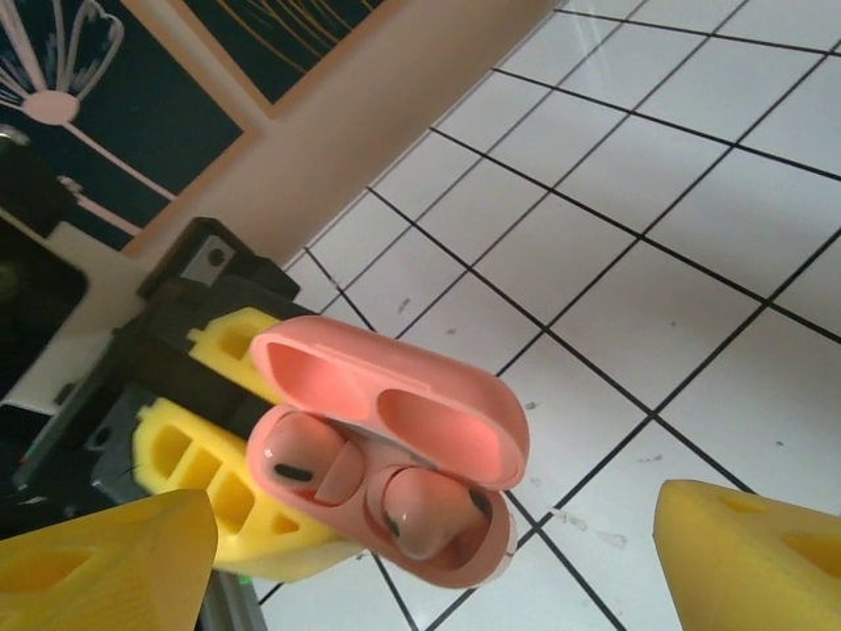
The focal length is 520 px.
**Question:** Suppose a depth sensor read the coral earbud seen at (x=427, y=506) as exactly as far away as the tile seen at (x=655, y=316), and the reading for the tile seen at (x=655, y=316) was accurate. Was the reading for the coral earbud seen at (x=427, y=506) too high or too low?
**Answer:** Too high.

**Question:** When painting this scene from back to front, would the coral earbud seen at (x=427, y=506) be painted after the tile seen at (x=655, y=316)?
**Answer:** Yes.

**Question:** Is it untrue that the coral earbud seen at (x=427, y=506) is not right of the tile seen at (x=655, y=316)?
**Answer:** No.

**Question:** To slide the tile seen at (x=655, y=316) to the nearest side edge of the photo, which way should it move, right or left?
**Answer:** Right.

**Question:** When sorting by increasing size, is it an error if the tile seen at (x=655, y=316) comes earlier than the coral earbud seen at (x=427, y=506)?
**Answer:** Yes.

